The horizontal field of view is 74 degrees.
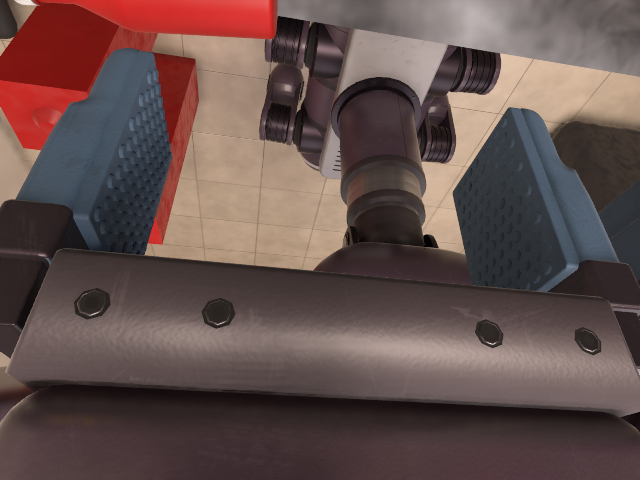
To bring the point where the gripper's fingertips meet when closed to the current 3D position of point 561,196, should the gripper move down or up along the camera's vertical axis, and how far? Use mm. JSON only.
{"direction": "down", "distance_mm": 22}

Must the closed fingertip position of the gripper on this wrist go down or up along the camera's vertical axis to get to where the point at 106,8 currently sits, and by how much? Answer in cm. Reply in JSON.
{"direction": "up", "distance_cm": 17.6}

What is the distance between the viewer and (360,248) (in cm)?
59.6

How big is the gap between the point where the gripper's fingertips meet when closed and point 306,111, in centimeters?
94.2

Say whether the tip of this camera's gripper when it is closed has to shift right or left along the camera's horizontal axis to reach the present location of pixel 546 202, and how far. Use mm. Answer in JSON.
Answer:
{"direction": "right", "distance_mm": 50}

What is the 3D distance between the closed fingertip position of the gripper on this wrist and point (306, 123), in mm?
931

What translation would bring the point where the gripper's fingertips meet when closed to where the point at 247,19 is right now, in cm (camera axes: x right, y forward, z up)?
(-6.8, 25.6, 16.7)

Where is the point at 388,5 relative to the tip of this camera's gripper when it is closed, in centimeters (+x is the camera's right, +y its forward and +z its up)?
(6.9, 31.3, 21.2)

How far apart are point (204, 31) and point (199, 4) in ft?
0.091

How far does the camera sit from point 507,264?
0.360 feet

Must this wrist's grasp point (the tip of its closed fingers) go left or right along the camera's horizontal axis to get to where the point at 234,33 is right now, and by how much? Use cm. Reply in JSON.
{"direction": "left", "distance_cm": 8.3}

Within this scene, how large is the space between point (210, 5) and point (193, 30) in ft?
0.111

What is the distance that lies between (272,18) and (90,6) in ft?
0.549

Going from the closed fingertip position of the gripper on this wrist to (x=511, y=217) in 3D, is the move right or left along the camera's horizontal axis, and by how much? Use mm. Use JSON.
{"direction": "right", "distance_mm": 48}

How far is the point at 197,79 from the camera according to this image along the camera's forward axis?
154.8 centimetres

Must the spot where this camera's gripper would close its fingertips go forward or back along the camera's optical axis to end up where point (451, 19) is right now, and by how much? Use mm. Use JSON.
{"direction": "forward", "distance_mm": 325}

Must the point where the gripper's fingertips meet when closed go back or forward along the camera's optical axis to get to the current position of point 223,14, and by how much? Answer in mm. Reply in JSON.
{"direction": "forward", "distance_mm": 253}

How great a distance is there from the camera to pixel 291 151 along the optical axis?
184.4cm

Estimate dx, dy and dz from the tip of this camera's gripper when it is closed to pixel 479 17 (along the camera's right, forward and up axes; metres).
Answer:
(0.167, 0.323, 0.204)

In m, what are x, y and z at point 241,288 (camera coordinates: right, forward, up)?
(-0.012, 0.066, -0.008)
